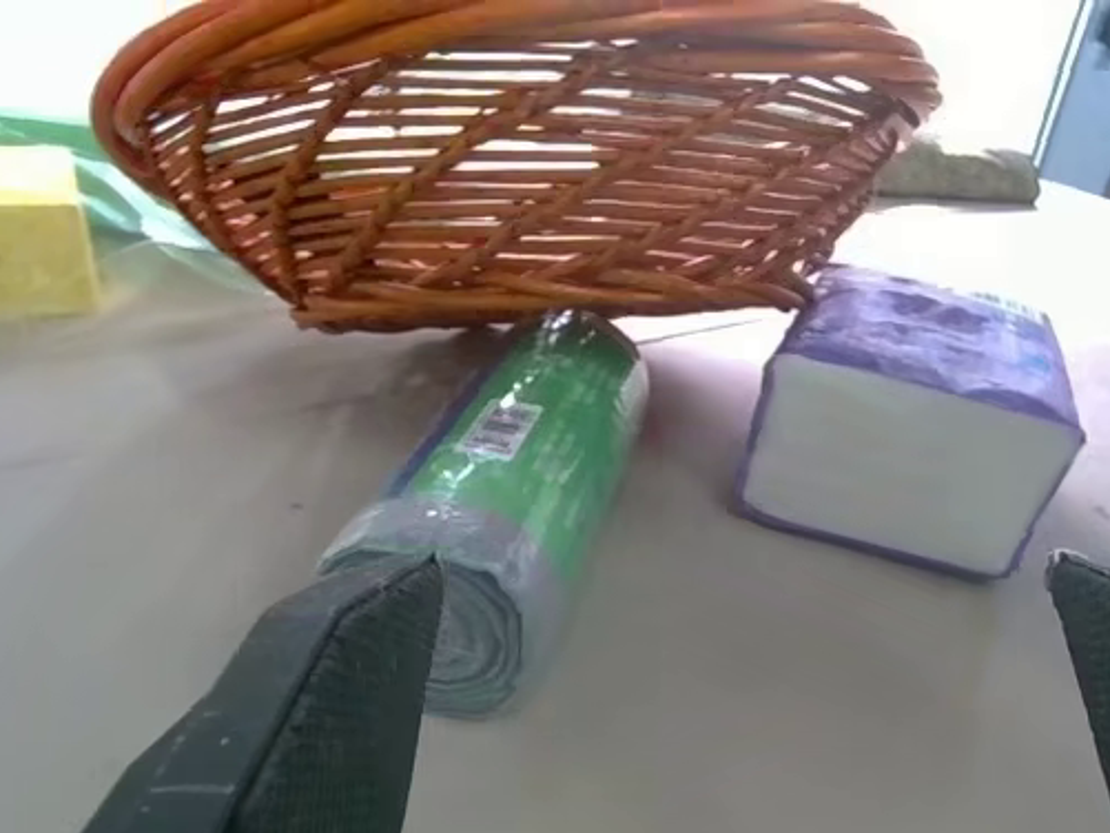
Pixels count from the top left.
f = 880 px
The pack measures 8.5 cm across.
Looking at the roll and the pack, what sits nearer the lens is the roll.
